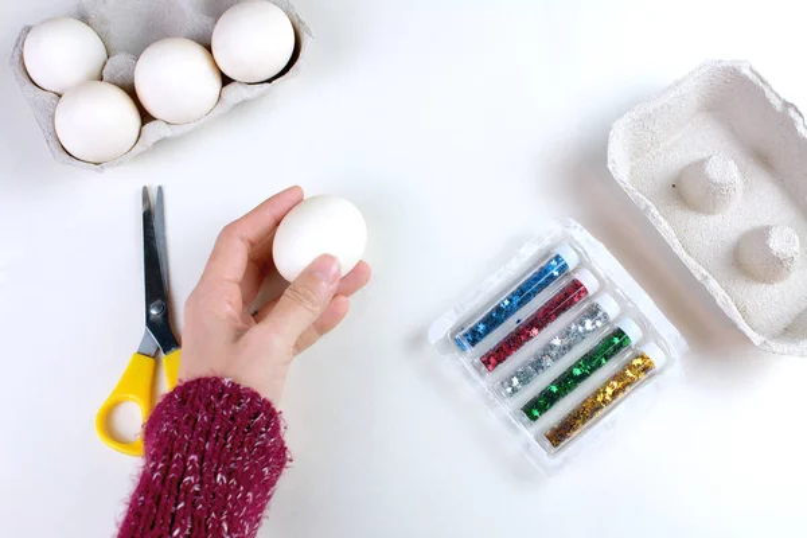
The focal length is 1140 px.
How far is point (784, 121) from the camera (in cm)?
65.3
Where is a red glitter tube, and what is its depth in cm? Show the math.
Position in the image: (542, 318)
Endpoints: (484, 366), (593, 276)
Apparent size = √((593 - 484)² + (366 - 276)²) = 141 px
True size ≈ 8.0 cm
Depth = focal length × true size / apparent size = 1140 × 8.0 / 141 = 64.7 cm
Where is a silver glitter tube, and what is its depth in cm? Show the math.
Position in the image: (561, 344)
Endpoints: (499, 393), (613, 300)
Apparent size = √((613 - 499)² + (393 - 300)²) = 147 px
True size ≈ 8.3 cm
Depth = focal length × true size / apparent size = 1140 × 8.3 / 147 = 64.4 cm
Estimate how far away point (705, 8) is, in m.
0.714
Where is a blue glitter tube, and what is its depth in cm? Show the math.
Position in the image: (519, 296)
Endpoints: (459, 347), (573, 250)
Apparent size = √((573 - 459)² + (347 - 250)²) = 150 px
True size ≈ 8.5 cm
Depth = focal length × true size / apparent size = 1140 × 8.5 / 150 = 64.6 cm
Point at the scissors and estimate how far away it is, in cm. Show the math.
Position in the image: (152, 335)
Endpoints: (128, 453), (160, 187)
Apparent size = √((160 - 128)² + (453 - 187)²) = 268 px
True size ≈ 15.0 cm
Depth = focal length × true size / apparent size = 1140 × 15.0 / 268 = 63.8 cm
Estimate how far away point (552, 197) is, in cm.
67.5
